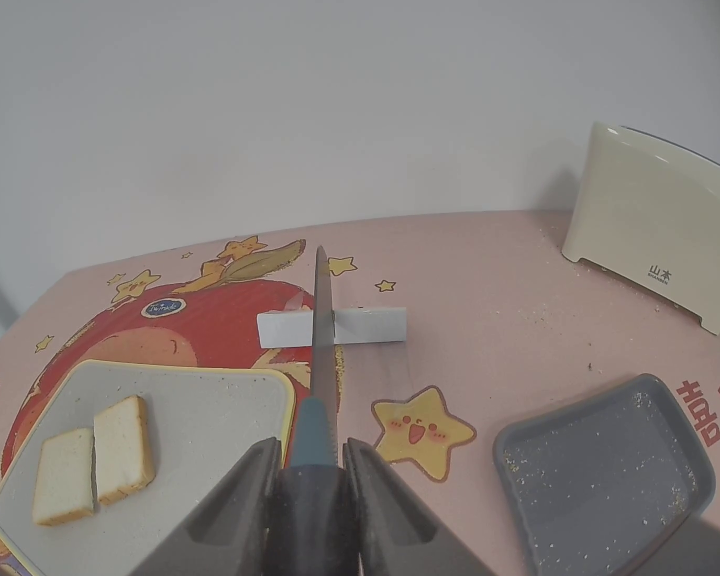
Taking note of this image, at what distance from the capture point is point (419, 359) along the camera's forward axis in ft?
0.644

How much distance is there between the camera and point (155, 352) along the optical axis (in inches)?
8.29

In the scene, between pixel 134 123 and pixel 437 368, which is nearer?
pixel 437 368

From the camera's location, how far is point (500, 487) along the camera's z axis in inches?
4.69

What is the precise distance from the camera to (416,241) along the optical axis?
0.348 metres

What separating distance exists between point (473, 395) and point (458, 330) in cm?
6.1

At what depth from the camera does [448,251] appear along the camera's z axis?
12.72 inches

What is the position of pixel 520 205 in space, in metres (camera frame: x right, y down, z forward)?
(0.267, -0.136, 0.419)

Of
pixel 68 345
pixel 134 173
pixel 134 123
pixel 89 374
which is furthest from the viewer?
pixel 134 173

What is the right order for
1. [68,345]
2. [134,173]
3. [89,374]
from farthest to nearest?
[134,173]
[68,345]
[89,374]

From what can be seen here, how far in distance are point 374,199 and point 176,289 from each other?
30.6cm

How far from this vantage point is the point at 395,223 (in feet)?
1.297

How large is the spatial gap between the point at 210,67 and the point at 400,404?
0.446 metres

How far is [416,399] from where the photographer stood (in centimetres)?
16.9

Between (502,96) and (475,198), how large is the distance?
0.157 m

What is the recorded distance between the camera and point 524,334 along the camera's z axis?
0.685 feet

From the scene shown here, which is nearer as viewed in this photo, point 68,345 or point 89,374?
point 89,374

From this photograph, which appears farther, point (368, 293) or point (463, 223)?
point (463, 223)

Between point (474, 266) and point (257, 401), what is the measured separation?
25.4 centimetres

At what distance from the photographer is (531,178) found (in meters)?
0.393

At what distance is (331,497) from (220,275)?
31.7cm

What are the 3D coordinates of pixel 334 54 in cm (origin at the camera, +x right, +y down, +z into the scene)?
(-2.0, -29.9, 28.5)

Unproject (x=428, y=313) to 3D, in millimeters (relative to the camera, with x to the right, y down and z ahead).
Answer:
(60, 22, 237)
